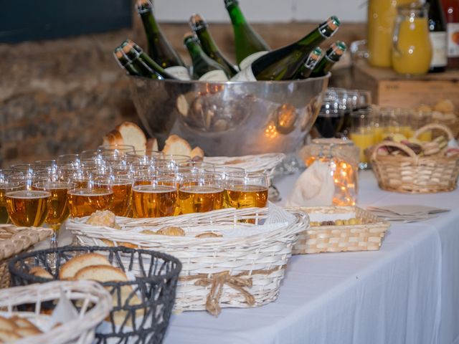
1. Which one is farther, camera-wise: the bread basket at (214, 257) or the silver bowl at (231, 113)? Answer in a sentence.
In terms of distance to the camera, between the bread basket at (214, 257) and the silver bowl at (231, 113) the larger belongs to the silver bowl.
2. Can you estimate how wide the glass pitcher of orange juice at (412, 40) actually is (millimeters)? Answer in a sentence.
Measured across, the glass pitcher of orange juice at (412, 40) comes to 102 millimeters.
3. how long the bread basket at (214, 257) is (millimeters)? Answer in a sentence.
Physically, the bread basket at (214, 257) is about 325 millimeters in length.
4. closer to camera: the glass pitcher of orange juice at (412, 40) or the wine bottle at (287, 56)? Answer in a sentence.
In this photo, of the glass pitcher of orange juice at (412, 40) and the wine bottle at (287, 56), the one closer to the camera is the wine bottle.
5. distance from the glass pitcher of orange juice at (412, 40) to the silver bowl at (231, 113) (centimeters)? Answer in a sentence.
distance from the glass pitcher of orange juice at (412, 40) to the silver bowl at (231, 113) is roughly 105.5 centimeters
